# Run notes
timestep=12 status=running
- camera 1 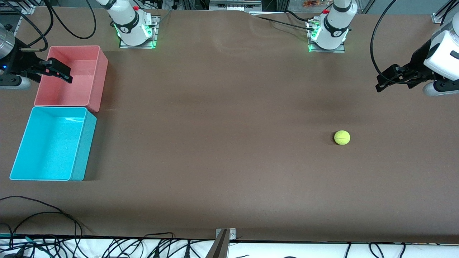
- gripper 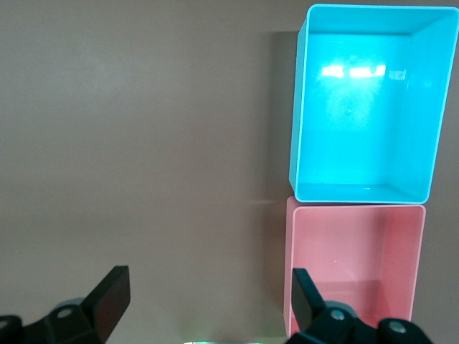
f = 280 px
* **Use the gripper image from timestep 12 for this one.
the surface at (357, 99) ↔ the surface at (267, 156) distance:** 212 millimetres.
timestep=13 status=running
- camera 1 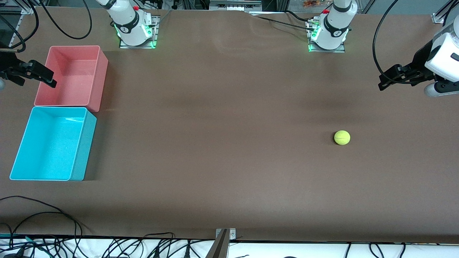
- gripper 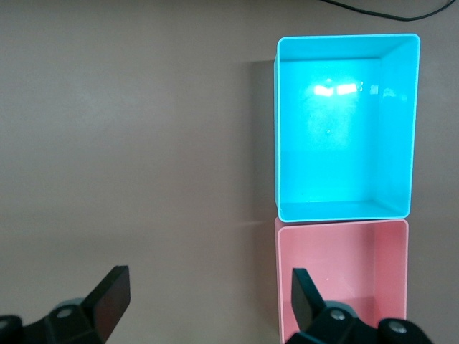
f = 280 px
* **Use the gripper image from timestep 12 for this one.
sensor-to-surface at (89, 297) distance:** 118 millimetres.
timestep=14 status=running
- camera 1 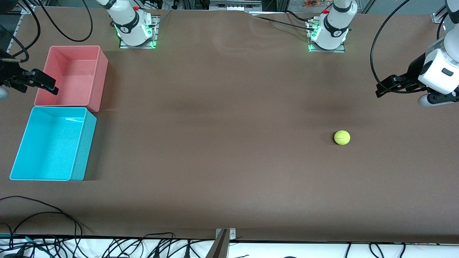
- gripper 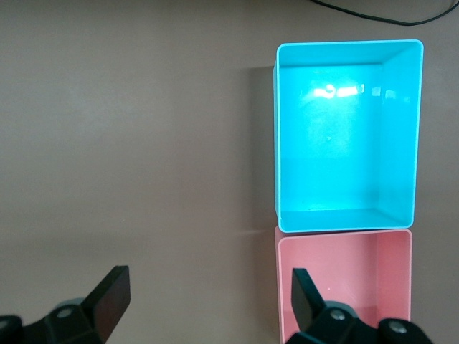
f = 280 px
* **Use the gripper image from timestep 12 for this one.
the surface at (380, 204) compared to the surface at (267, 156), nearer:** The surface at (380, 204).
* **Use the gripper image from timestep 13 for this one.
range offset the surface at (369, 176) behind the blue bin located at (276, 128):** 77 millimetres.
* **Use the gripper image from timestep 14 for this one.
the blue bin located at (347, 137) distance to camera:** 567 millimetres.
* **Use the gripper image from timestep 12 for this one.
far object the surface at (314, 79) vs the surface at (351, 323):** The surface at (314, 79).
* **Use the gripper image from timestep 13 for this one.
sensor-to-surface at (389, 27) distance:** 553 millimetres.
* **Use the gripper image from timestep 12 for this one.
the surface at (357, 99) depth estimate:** 552 millimetres.
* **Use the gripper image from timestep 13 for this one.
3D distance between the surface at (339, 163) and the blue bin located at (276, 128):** 176 millimetres.
